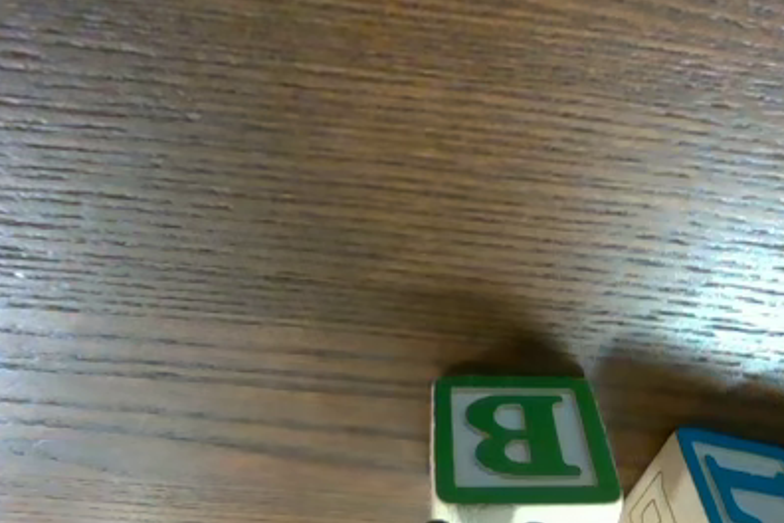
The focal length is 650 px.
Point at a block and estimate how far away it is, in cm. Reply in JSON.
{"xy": [521, 452], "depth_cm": 10.2}
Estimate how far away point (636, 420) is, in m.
0.130
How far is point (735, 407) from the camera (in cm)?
12.9
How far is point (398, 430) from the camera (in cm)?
12.8
